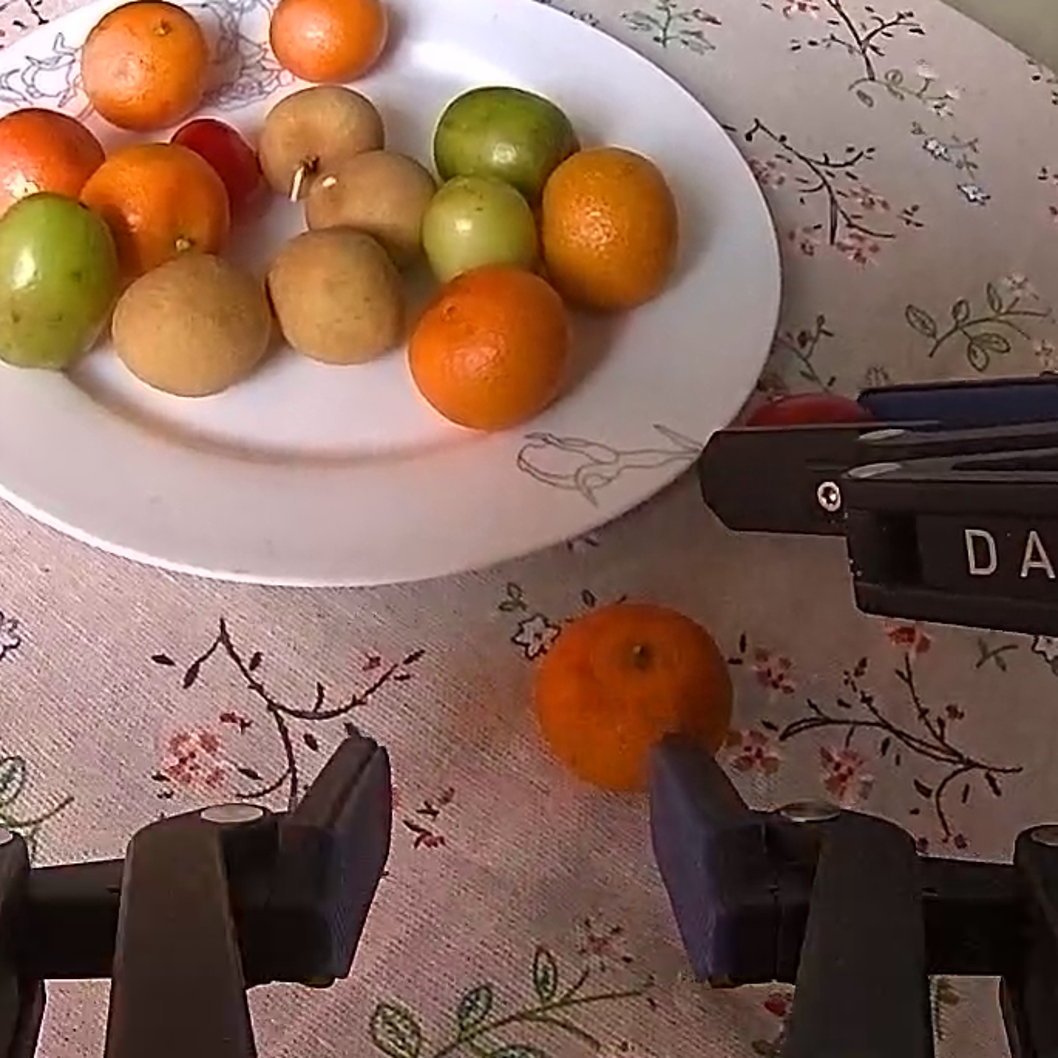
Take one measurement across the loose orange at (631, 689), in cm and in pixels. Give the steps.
Physical span ≈ 3.2 cm
Edges: (543, 738), (716, 643)
Span in the image = √((716 - 543)² + (738 - 643)²) = 197 px
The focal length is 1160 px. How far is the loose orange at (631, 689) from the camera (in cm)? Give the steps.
Distance = focal length · physical span / span in the image = 1160 · 3.2 / 197 = 18.8 cm
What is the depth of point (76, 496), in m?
0.191
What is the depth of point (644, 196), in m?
0.232
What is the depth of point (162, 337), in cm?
20.4
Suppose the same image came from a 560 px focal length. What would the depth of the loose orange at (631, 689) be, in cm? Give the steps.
Distance = focal length · physical span / span in the image = 560 · 3.2 / 197 = 9.1 cm
